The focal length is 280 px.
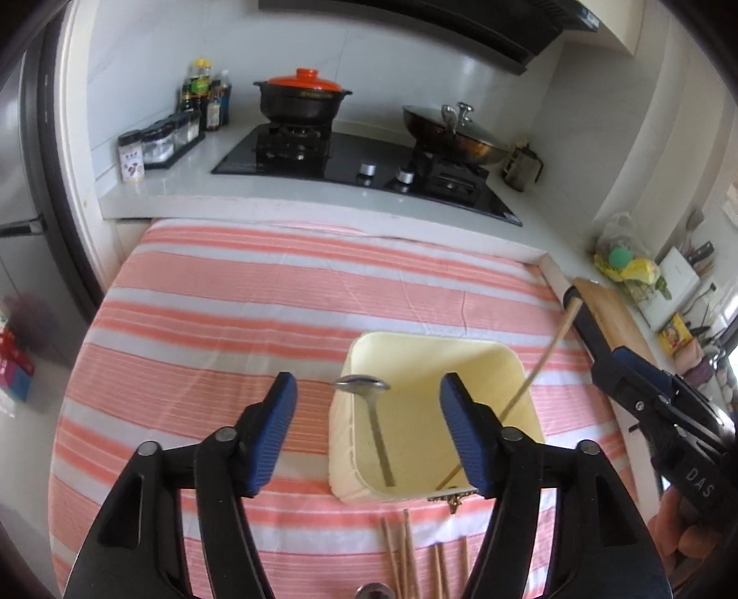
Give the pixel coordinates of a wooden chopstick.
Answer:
(544, 360)

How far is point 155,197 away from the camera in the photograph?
39.9 cm

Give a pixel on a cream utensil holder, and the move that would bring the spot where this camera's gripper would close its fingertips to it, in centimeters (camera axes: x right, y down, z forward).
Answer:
(485, 369), offset (11.5, 2.8, 12.4)

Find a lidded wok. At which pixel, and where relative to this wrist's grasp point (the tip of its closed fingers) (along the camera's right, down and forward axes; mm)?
[452,132], offset (196, -428, 410)

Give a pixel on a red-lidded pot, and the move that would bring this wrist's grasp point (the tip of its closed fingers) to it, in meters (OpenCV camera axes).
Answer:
[302,95], offset (-0.142, -0.503, 0.368)

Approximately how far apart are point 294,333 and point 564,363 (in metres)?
0.467

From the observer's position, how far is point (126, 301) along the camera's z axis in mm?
301

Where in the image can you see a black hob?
[360, 161]

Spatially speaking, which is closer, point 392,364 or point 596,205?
point 392,364

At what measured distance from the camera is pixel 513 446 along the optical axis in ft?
0.230

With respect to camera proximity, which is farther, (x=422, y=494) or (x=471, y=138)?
(x=471, y=138)

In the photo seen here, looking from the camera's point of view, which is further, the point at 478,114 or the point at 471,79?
the point at 478,114

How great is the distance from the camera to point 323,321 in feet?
1.215

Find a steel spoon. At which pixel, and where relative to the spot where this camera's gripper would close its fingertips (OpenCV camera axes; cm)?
[374,415], offset (0.9, 8.2, 15.6)

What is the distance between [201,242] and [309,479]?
1.300ft

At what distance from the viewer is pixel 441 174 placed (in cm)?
68.5

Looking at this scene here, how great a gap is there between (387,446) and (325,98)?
2.250ft

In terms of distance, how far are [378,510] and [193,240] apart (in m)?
0.476

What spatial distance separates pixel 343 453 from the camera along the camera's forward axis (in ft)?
0.609

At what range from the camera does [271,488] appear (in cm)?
22.0

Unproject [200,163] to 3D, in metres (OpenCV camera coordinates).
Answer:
(-0.375, -0.320, 0.507)

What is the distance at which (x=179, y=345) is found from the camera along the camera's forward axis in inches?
11.40

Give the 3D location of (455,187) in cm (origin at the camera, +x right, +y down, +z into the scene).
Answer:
(23.6, -31.2, 68.9)
